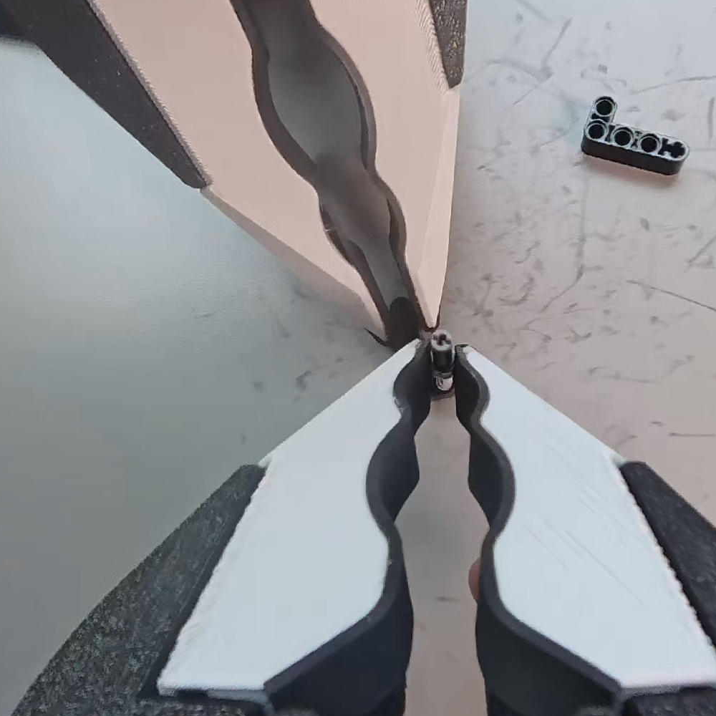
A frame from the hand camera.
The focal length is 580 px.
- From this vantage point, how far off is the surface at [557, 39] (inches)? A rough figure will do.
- around 7 inches
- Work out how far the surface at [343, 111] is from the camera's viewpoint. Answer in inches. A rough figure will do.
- around 8 inches
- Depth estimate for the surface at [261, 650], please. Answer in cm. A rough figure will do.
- around 7 centimetres
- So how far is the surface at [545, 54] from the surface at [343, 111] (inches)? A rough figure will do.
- around 3 inches
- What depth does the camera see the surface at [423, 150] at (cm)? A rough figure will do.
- around 14 centimetres
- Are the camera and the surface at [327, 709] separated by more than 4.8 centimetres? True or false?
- true
